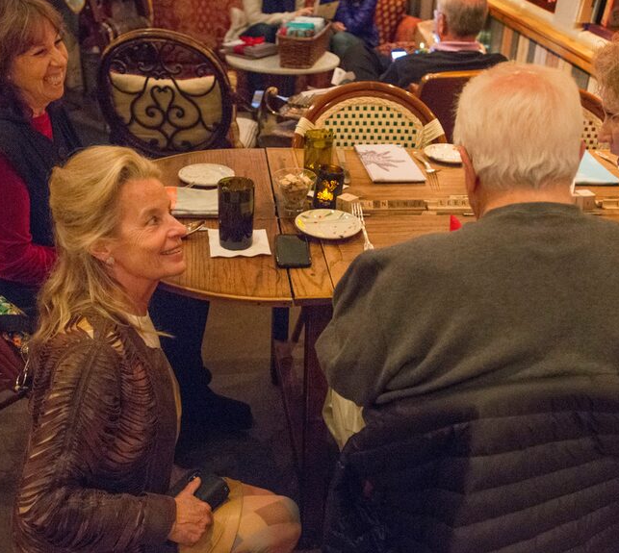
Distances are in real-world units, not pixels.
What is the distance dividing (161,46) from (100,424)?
80.4 inches

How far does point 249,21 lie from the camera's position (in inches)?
189

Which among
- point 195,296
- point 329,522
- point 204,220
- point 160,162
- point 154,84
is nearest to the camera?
point 329,522

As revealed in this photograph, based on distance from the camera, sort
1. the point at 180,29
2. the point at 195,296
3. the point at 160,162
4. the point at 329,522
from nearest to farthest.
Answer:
the point at 329,522, the point at 195,296, the point at 160,162, the point at 180,29

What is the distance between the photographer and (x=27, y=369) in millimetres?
1259

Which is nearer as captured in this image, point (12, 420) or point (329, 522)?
point (329, 522)

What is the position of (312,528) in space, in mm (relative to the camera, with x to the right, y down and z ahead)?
(8, 678, 1902)

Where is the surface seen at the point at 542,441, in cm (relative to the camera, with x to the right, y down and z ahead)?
(30, 21, 91)

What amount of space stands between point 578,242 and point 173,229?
74cm

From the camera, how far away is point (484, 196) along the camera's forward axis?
1071mm

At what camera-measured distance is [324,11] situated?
4.68m

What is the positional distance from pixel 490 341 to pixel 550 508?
0.27 meters

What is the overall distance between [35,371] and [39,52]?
39.2 inches

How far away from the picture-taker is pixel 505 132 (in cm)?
101

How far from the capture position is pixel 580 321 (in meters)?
0.91

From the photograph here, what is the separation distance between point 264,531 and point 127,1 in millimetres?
4180

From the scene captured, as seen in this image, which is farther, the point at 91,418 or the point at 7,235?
the point at 7,235

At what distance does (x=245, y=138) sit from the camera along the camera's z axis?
3423 millimetres

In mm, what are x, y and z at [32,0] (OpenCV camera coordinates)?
(-718, -715, 1841)

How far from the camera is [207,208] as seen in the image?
1.86 m

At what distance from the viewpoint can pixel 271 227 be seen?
1810 millimetres

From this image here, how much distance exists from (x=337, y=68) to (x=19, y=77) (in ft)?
8.71

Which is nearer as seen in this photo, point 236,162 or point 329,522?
point 329,522
